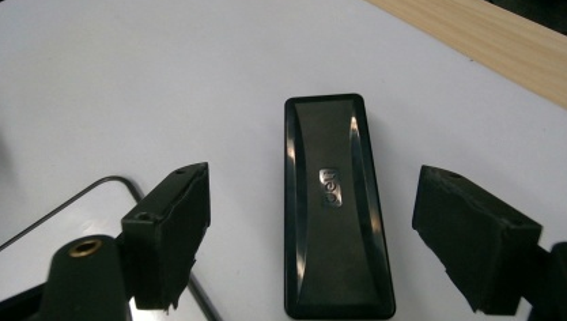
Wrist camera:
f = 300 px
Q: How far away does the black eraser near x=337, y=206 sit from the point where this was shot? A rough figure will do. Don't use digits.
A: Fifteen centimetres
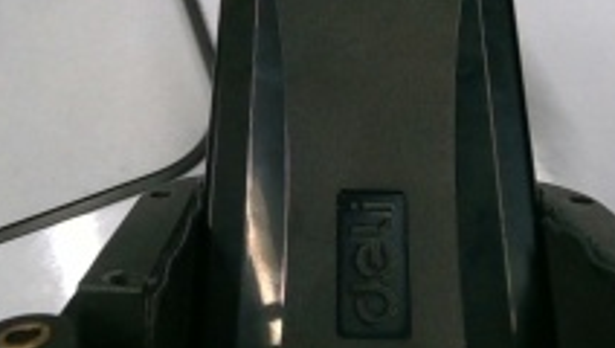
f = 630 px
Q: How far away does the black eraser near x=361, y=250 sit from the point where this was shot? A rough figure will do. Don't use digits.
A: Eight centimetres
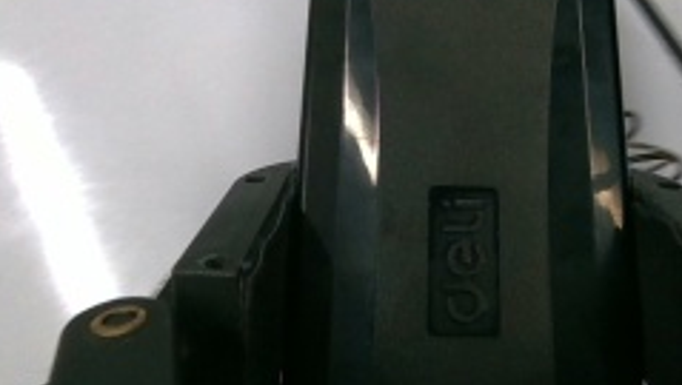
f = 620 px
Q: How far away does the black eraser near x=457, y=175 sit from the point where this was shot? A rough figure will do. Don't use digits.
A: Eight centimetres
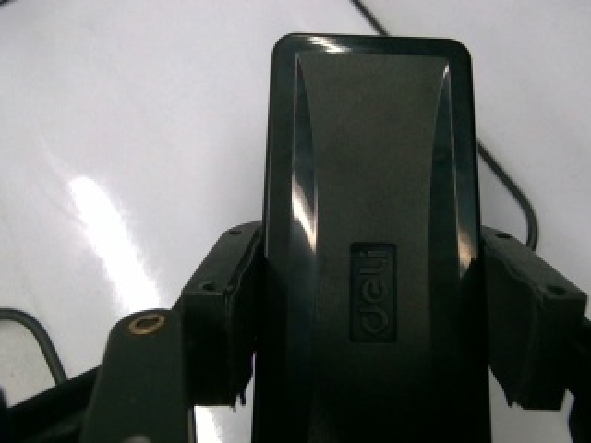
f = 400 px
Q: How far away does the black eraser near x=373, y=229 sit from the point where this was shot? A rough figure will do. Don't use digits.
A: Eight centimetres
